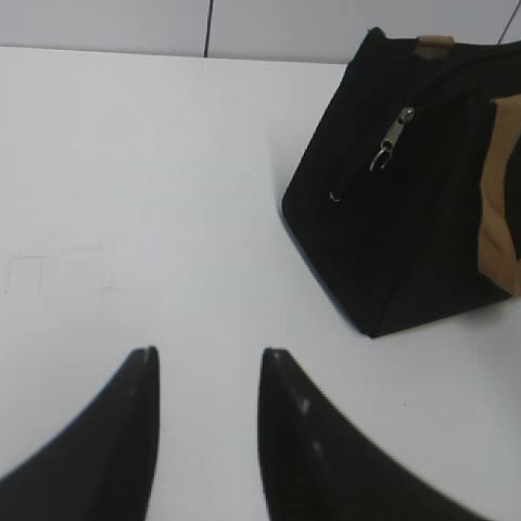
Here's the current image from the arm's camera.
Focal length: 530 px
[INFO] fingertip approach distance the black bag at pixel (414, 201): 24 cm.
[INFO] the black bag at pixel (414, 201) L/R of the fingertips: Right.
